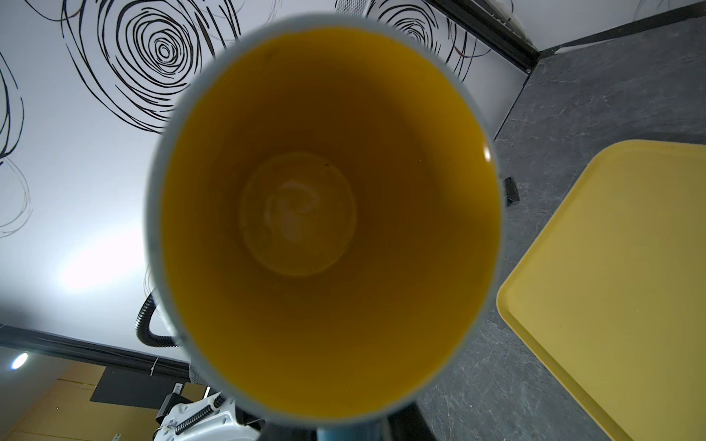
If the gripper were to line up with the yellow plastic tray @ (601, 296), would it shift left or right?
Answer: Right.
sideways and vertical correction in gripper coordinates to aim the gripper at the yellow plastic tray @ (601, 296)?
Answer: Right 30.2 cm, down 11.7 cm.
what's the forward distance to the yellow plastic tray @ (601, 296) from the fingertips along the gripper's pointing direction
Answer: Approx. 15.4 cm.
